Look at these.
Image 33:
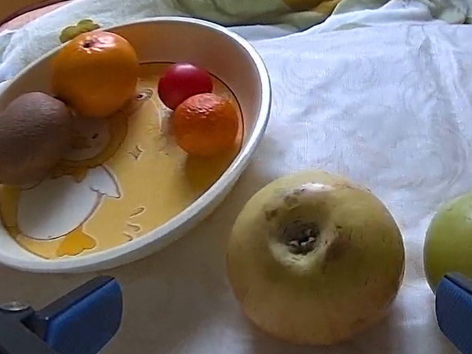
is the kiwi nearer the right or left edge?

left

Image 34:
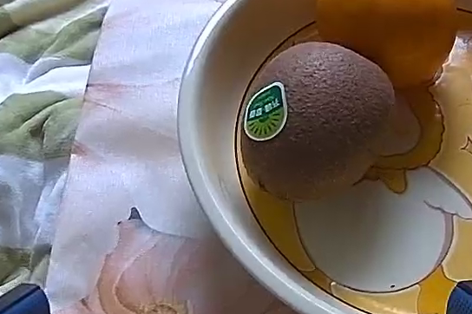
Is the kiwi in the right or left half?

right

